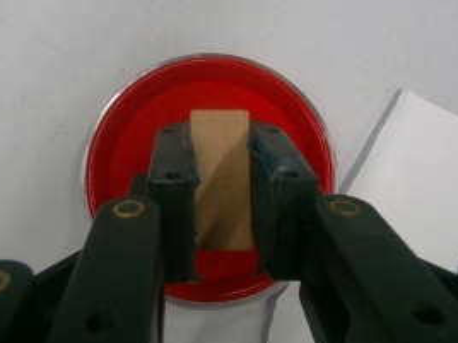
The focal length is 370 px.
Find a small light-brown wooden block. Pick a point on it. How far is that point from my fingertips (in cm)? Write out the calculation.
Where the fingertips would meet: at (214, 161), depth ~ 10.8 cm
Small light-brown wooden block: at (219, 127), depth ~ 8.7 cm
Forward = object depth - fingertip depth = 8.7 - 10.8 = -2.1 cm
Right of the fingertips ~ 0.0 cm
Down from the fingertips ~ -0.7 cm
Straight-line distance = sqrt(forward**2 + right**2 + down**2) = sqrt((-2.1)**2 + 0.0**2 + (-0.7)**2) = 2.2 cm
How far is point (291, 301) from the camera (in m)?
0.121
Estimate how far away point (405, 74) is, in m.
0.129
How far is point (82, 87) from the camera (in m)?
0.132
